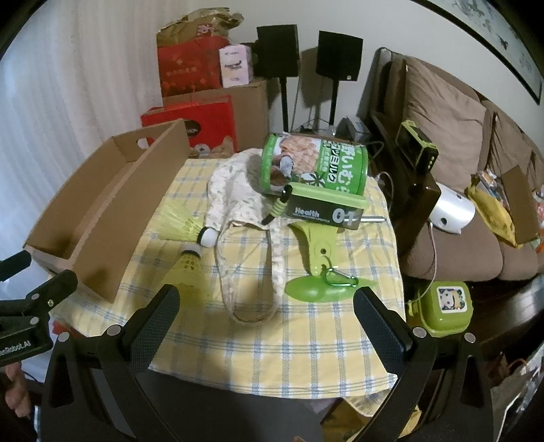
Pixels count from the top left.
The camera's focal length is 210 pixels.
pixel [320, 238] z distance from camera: 25.7 cm
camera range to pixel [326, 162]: 25.7 cm
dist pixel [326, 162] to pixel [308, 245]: 11.0 cm
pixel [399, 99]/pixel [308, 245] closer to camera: pixel [308, 245]
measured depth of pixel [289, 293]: 23.3 cm
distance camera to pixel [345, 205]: 24.6 cm
